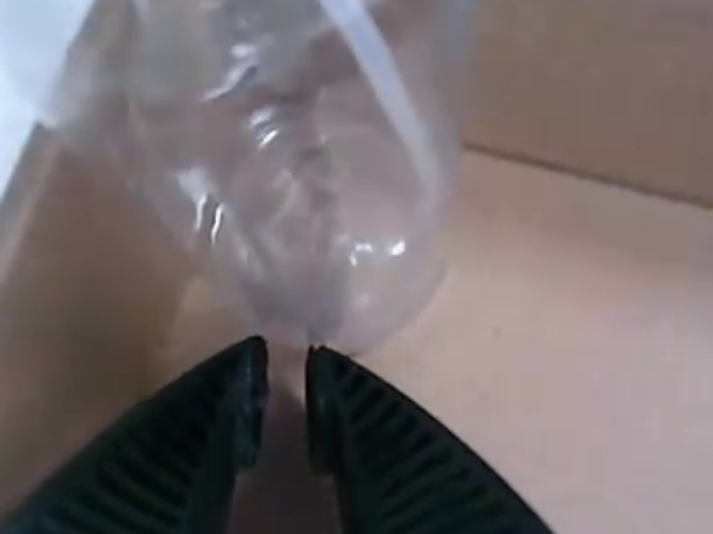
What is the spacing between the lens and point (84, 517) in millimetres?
90

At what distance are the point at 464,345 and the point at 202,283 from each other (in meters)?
0.051

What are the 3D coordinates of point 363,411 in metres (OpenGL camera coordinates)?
(0.001, -0.021, -0.113)

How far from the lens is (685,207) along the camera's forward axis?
146 mm

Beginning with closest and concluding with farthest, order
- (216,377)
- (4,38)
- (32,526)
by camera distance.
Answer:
(32,526)
(216,377)
(4,38)

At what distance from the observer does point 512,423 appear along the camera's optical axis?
0.443ft

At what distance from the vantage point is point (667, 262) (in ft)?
0.468

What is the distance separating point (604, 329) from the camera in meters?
0.139

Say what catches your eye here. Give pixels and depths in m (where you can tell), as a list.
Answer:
- box (674, 75): 0.117 m
- bottle (287, 128)

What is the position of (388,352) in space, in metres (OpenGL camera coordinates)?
(0.006, -0.015, -0.141)

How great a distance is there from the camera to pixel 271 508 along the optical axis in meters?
0.134

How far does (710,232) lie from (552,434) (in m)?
0.046

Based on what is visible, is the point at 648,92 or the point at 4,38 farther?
the point at 4,38

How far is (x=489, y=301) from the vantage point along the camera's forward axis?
5.61 inches

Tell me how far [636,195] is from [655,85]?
3.1 centimetres

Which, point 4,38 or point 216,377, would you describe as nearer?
point 216,377

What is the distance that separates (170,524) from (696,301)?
9.7 centimetres

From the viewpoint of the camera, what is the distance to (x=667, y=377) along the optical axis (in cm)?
13.6
